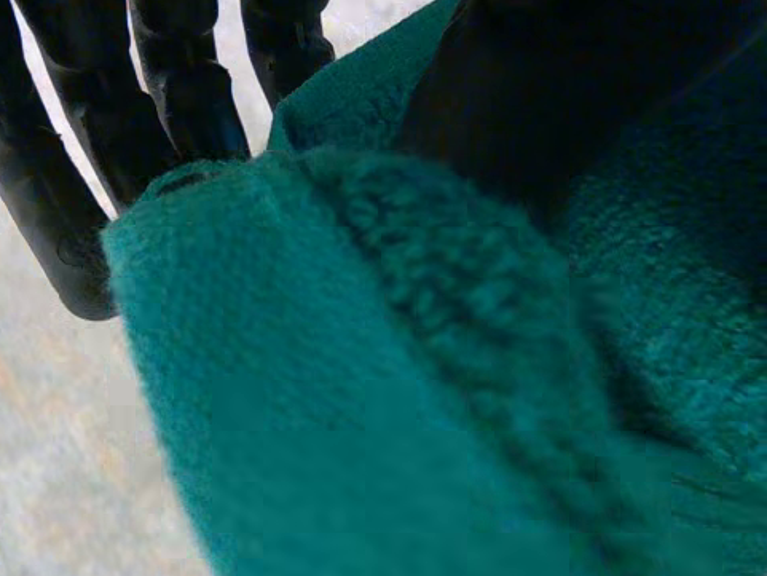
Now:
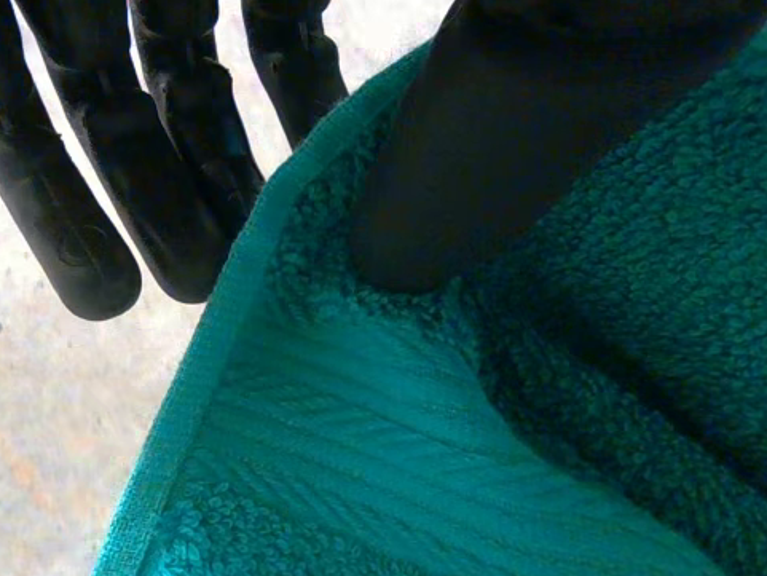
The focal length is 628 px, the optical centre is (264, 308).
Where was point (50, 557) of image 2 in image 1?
[18, 453]
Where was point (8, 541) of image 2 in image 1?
out of view
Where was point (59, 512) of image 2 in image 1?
[30, 413]
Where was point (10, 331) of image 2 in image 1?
out of view
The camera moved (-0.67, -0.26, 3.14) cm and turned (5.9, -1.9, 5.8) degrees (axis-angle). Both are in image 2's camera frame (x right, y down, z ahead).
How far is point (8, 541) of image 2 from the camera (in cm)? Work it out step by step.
In image 1: out of view, so can't triangulate
Depth by eye ≈ 65.1 cm
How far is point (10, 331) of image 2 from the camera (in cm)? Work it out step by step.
In image 1: out of view, so can't triangulate
Depth by eye ≈ 70.3 cm
